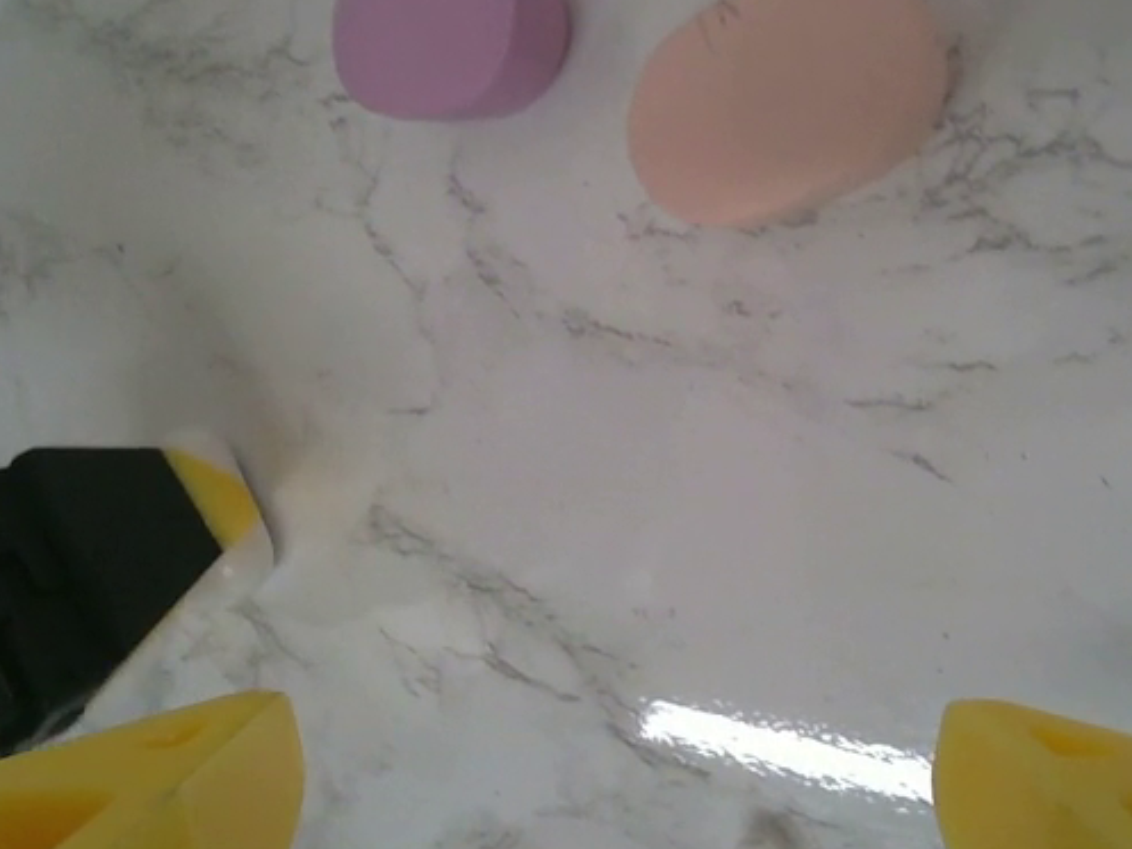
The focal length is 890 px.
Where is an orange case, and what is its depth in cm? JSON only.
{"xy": [791, 83], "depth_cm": 15.6}
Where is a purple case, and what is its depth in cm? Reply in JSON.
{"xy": [449, 26], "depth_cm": 19.9}
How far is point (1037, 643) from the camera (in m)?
0.17
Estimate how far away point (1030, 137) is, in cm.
15.9
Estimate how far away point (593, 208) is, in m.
0.21
